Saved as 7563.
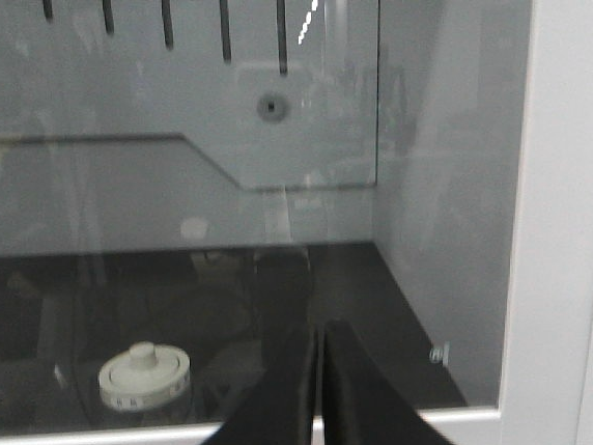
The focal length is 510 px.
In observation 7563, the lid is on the left.
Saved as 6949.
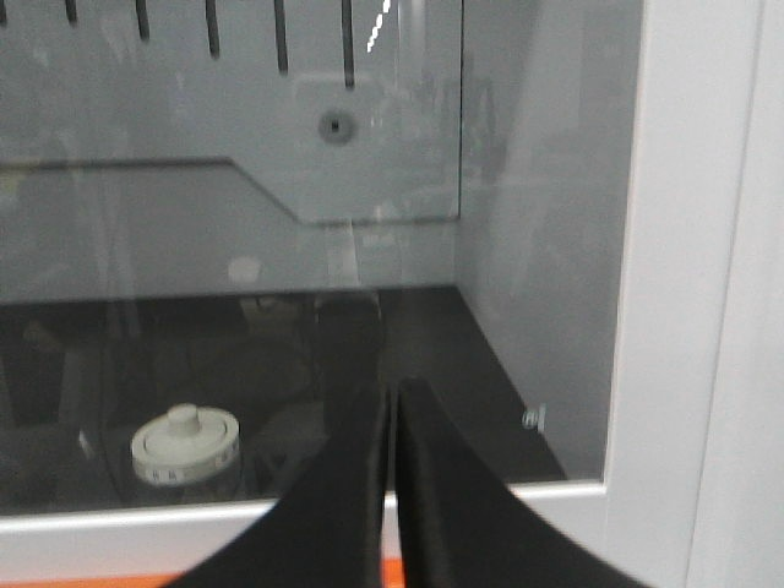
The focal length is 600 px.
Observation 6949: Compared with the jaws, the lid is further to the left in the image.
